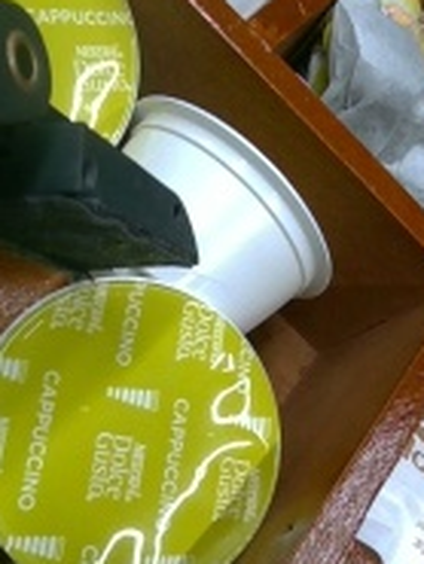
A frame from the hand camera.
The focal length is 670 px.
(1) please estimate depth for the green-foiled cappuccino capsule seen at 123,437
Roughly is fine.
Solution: 104 millimetres.
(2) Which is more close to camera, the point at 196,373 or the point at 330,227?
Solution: The point at 196,373.
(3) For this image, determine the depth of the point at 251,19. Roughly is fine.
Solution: 134 millimetres.
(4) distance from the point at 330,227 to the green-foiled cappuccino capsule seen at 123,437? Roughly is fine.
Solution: 63 millimetres.
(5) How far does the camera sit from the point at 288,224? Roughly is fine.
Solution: 119 millimetres.
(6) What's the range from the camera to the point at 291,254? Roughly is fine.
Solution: 121 millimetres.
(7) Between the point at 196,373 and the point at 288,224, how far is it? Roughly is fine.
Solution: 31 millimetres.
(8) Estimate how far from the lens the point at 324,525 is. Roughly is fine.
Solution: 98 millimetres.
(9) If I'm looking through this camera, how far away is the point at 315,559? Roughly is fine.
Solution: 96 millimetres.
